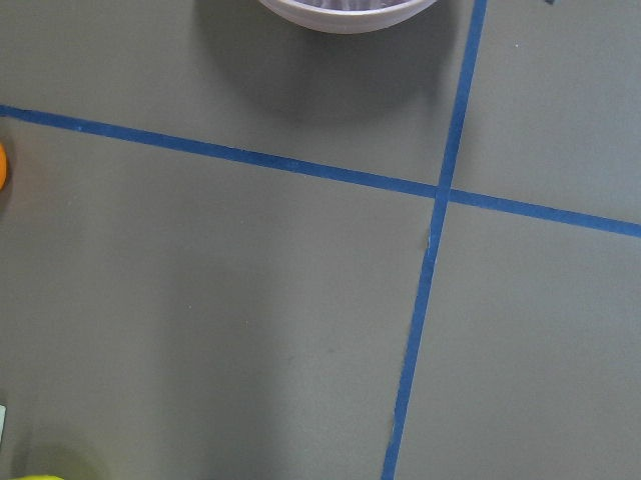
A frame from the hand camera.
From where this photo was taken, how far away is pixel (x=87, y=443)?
roughly 14.4 inches
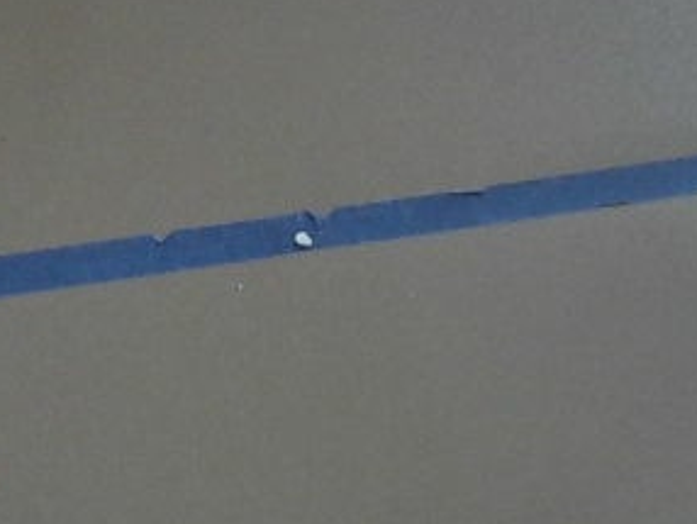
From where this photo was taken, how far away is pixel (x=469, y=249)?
roughly 9.5 inches
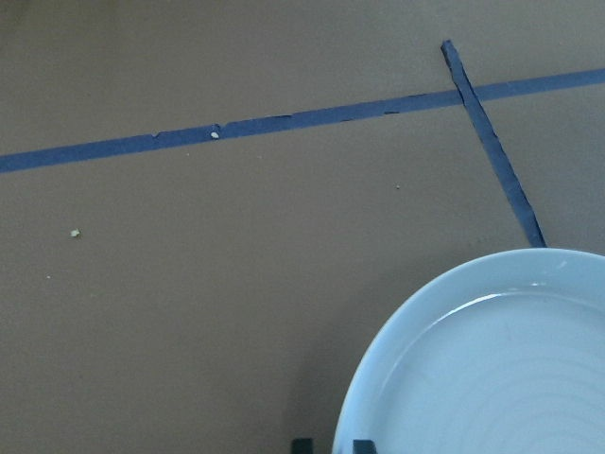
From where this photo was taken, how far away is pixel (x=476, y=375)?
roughly 6.8 inches
